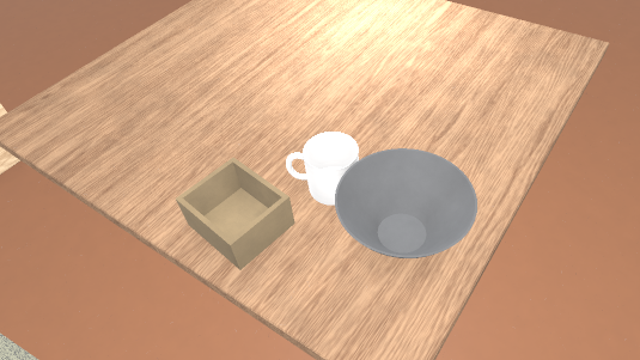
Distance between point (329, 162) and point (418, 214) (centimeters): 18
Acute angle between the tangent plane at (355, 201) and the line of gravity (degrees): 35
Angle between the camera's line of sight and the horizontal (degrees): 48
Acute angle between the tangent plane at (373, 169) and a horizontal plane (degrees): 58
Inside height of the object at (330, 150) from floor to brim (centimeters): 8
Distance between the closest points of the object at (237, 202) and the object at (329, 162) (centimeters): 5
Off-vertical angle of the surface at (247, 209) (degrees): 90
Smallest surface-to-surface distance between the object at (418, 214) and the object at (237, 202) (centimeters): 7
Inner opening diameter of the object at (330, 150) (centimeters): 8
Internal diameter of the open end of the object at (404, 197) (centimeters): 19
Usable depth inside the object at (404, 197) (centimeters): 8
